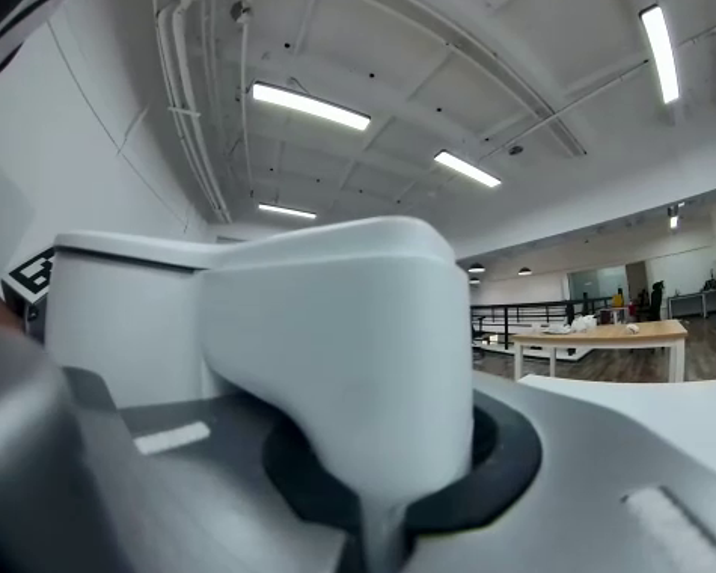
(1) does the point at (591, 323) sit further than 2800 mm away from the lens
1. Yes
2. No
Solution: 2.
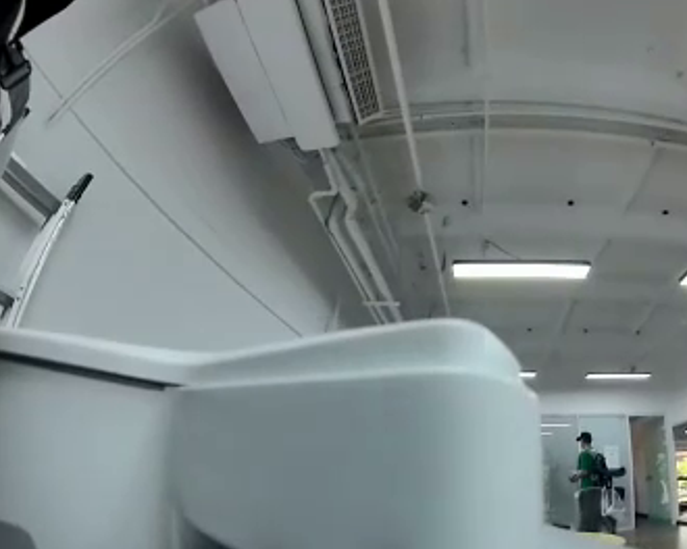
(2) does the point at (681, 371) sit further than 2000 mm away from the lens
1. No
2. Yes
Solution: 2.
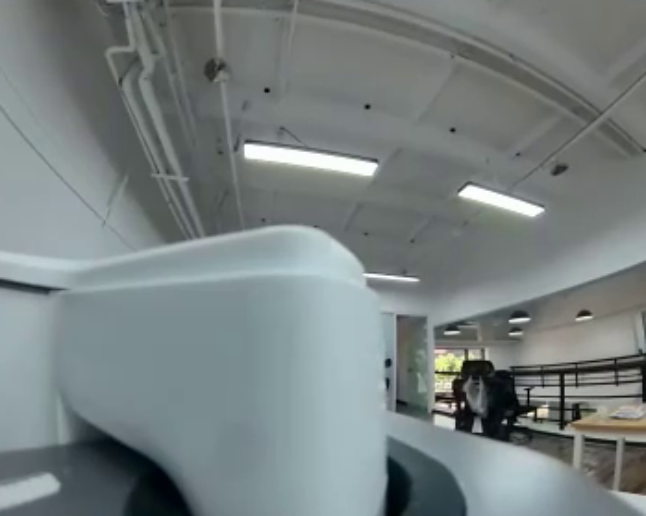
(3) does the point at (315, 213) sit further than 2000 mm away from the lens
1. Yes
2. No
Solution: 1.
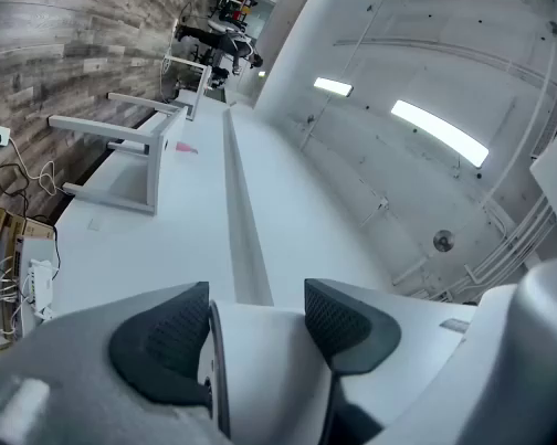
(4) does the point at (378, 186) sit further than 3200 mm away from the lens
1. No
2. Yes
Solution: 1.
